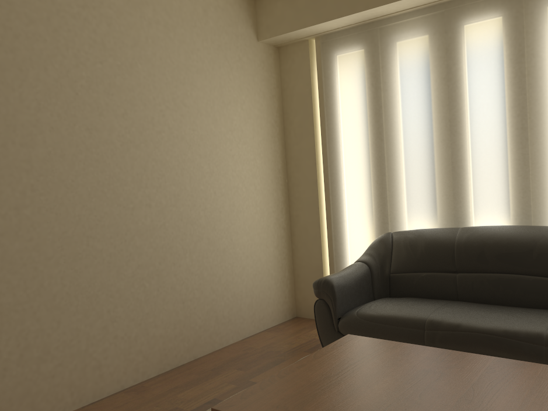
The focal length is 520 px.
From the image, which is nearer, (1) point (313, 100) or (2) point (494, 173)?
(2) point (494, 173)

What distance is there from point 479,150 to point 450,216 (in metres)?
0.54

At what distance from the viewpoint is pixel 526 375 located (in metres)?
2.11

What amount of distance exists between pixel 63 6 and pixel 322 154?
7.93ft

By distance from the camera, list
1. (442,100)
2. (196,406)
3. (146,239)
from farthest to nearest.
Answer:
(442,100) > (146,239) > (196,406)

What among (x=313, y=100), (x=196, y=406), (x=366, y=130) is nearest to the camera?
(x=196, y=406)

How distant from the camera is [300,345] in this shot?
4.16 m

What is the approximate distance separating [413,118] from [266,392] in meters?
2.73

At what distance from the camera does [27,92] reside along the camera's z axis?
305cm

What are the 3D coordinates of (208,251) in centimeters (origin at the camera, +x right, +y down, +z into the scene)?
(-52, 37, 415)

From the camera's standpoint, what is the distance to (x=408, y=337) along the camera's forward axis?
316 centimetres

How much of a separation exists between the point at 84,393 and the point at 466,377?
2.36 meters

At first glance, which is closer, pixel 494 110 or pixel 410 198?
pixel 494 110

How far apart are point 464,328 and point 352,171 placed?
1.89 m

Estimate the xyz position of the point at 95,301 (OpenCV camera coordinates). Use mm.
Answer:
(-1159, 623, 3359)

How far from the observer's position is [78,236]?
3.28 meters

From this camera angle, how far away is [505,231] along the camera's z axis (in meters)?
3.47

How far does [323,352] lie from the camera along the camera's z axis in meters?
2.56

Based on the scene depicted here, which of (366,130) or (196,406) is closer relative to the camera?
(196,406)

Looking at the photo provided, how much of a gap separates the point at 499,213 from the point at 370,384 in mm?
2173

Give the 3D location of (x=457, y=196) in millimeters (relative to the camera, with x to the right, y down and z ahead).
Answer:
(1406, -69, 3952)

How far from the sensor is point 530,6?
3.54 metres

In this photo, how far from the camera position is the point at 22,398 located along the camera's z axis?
298 centimetres
